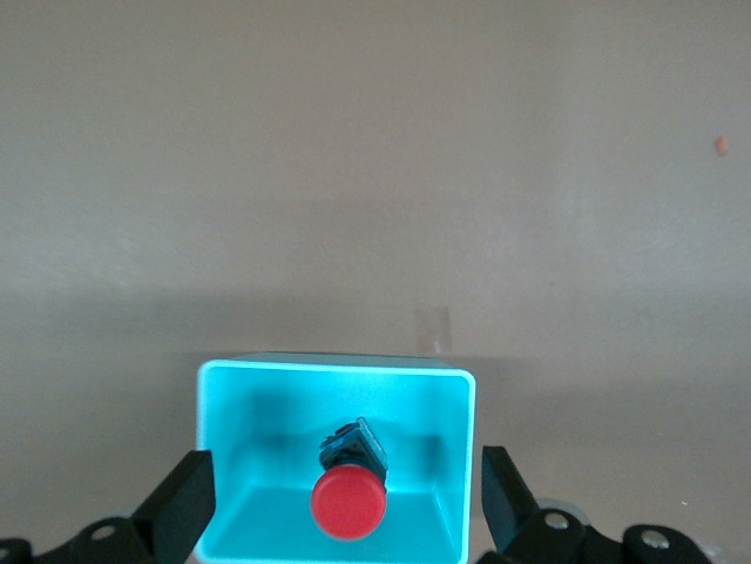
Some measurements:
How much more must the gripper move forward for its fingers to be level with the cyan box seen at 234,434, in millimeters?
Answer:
That'd be 117 mm.
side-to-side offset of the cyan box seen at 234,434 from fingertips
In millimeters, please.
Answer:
That's 81 mm to the left.
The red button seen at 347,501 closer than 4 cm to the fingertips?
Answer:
no
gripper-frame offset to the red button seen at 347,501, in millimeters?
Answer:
It's 6 mm to the left, 55 mm down and 66 mm forward.
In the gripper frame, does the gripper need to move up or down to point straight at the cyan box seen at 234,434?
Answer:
In the gripper frame, the vertical direction toward the cyan box seen at 234,434 is down.
